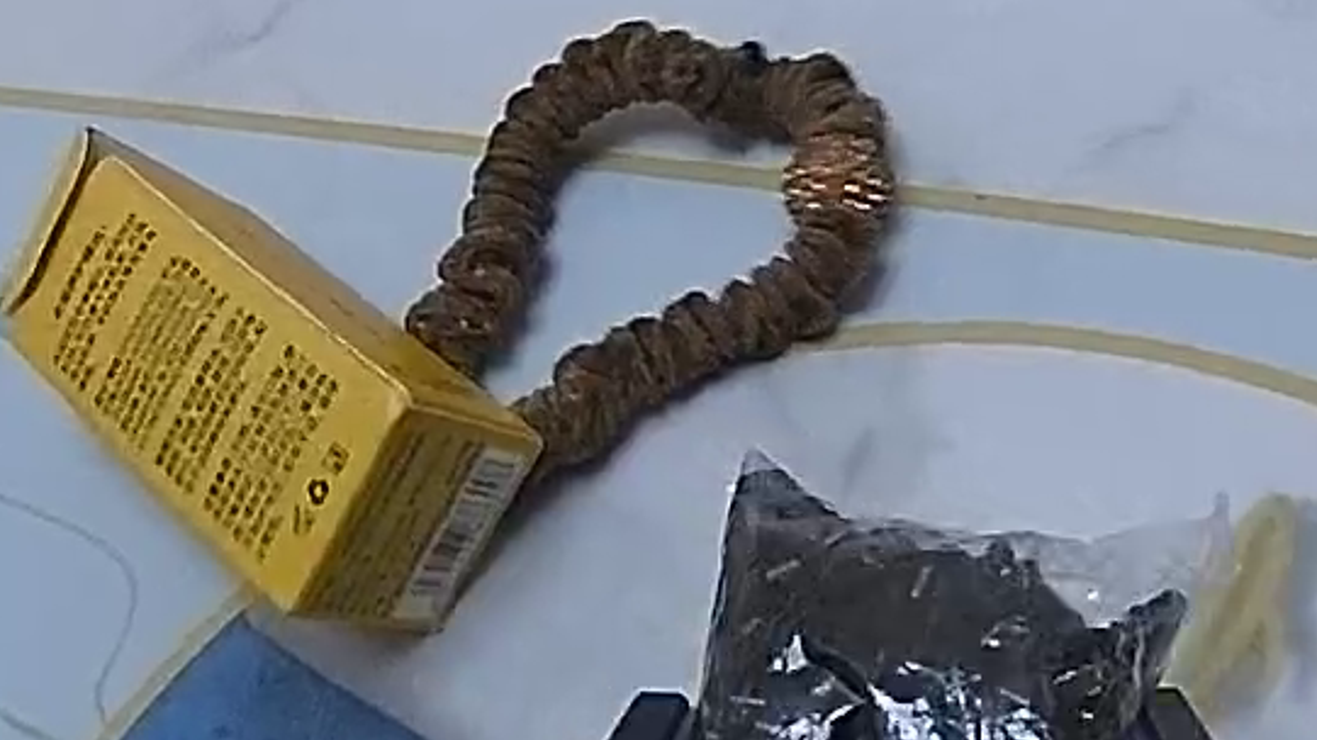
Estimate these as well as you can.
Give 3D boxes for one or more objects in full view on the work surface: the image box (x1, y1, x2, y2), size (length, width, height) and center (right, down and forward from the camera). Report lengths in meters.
yellow box: [2, 129, 538, 630]; [0.076, 0.036, 0.039]; [-0.055, 0.005, 0.240] m

